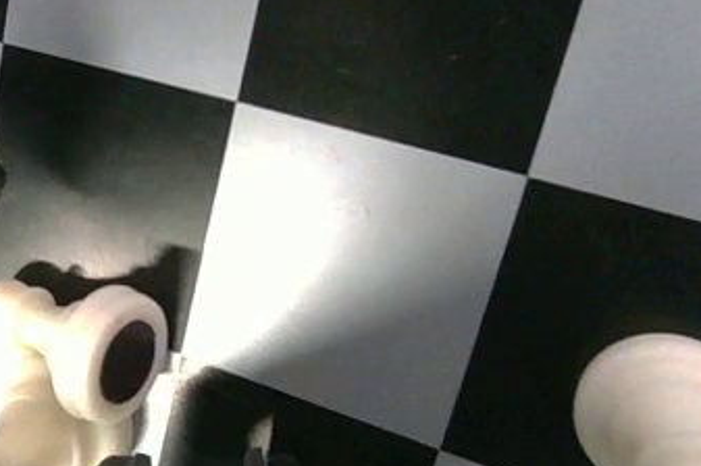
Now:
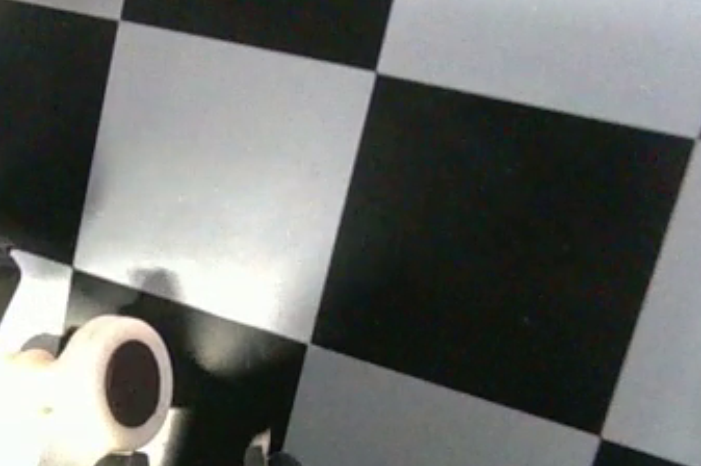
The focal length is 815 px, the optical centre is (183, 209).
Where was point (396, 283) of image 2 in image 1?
[325, 28]
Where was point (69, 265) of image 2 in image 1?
[0, 39]
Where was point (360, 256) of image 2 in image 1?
[289, 3]
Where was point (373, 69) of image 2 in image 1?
out of view
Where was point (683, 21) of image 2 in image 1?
out of view
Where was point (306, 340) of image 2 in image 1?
[236, 97]
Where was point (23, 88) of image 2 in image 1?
out of view
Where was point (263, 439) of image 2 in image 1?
on the gripper
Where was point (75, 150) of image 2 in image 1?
out of view
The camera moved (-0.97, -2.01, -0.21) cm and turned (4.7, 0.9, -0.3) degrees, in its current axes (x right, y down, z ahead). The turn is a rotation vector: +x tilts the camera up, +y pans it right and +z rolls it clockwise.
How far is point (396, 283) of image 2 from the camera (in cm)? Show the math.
In image 1: (325, 28)
Lens distortion: small
Without the rotation = (325, 28) rotated by (-4.7, -0.9, 0.3) degrees = (311, 98)
Disparity in y = 98 − 283 = -185 px
Pixels from centre = 98 − 209 = -111 px
Depth = (focal length × move down − pixels from centre × move ahead) ÷ disparity = (815 × (-2.01) − (-111) × (-0.21)) ÷ (-185) = (-1638.15 − 23.31) ÷ (-185) = -1661.46 ÷ (-185) = 9.0 cm
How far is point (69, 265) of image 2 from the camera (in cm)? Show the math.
In image 1: (0, 39)
Lens distortion: small
Without the rotation = (0, 39) rotated by (-4.7, -0.9, 0.3) degrees = (-10, 106)
Disparity in y = 106 − 265 = -159 px
Pixels from centre = 106 − 209 = -103 px
Depth = (focal length × move down − pixels from centre × move ahead) ÷ disparity = (815 × (-2.01) − (-103) × (-0.21)) ÷ (-159) = (-1638.15 − 21.63) ÷ (-159) = -1659.78 ÷ (-159) = 10.4 cm
